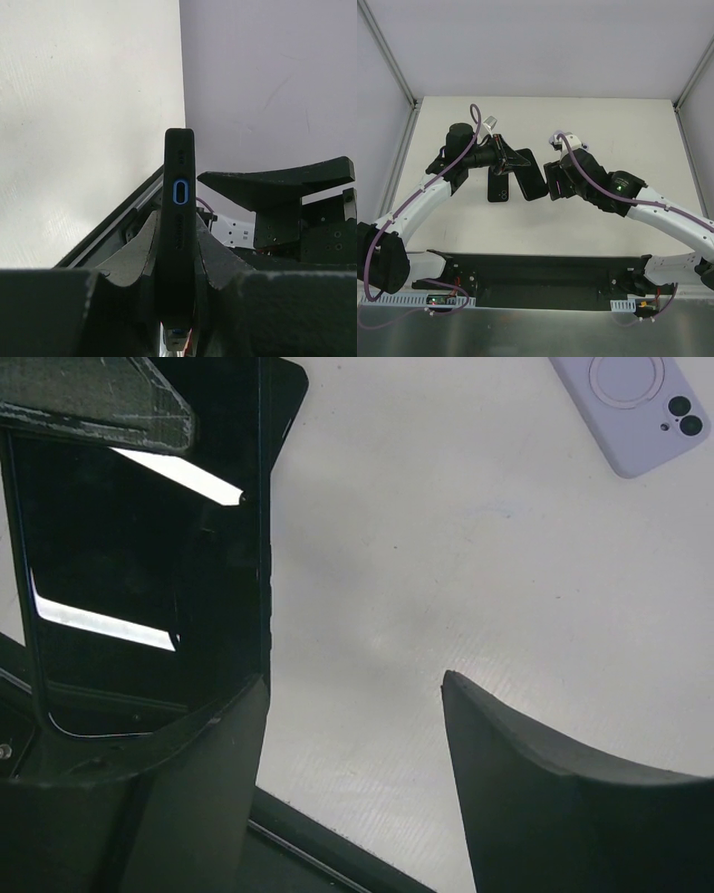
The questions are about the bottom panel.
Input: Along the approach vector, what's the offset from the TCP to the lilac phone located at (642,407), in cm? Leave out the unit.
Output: 27.0
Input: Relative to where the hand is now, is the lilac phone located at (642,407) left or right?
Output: right
